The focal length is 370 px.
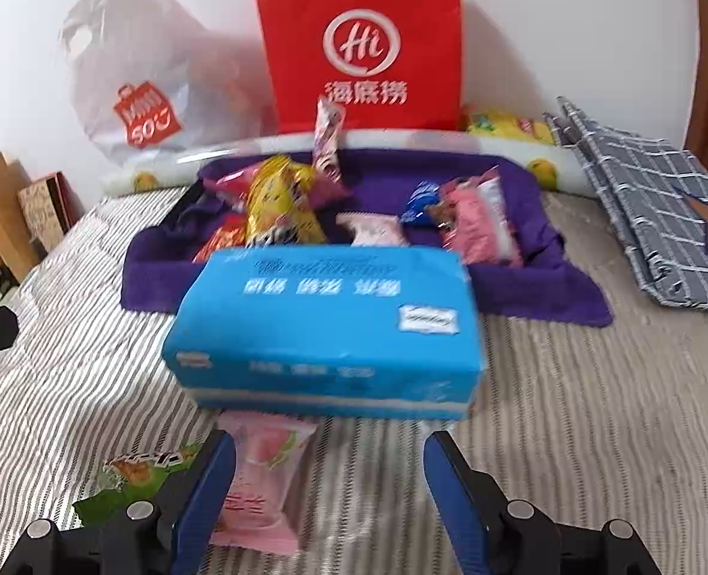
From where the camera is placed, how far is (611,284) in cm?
27.3

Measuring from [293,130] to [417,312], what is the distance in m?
0.369

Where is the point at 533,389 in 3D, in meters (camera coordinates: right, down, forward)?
(0.111, 0.059, 0.201)

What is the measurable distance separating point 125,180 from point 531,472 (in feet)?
1.798

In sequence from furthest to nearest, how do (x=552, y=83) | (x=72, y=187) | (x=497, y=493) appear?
1. (x=72, y=187)
2. (x=552, y=83)
3. (x=497, y=493)

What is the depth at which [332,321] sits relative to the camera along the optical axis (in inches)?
6.66

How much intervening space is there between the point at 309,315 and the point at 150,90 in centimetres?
40.5

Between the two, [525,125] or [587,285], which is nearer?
[587,285]

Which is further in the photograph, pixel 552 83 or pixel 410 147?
pixel 552 83

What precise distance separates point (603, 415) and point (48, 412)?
387 millimetres

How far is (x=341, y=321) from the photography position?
0.554 ft

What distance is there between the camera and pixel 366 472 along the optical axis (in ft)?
0.553

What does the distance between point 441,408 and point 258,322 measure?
4.01 inches

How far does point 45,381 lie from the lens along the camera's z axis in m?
0.218

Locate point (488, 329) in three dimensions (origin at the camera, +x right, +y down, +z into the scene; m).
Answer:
(0.092, 0.026, 0.239)

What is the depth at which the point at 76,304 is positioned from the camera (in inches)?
11.20

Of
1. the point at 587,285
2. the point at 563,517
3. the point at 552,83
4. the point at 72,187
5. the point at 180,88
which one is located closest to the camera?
the point at 563,517

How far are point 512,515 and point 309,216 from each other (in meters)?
0.252

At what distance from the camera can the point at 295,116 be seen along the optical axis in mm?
434

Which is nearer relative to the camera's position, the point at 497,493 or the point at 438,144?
the point at 497,493

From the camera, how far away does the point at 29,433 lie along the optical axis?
179 mm

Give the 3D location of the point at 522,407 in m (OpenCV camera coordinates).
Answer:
(0.100, 0.067, 0.192)

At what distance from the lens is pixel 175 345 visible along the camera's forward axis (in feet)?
0.542
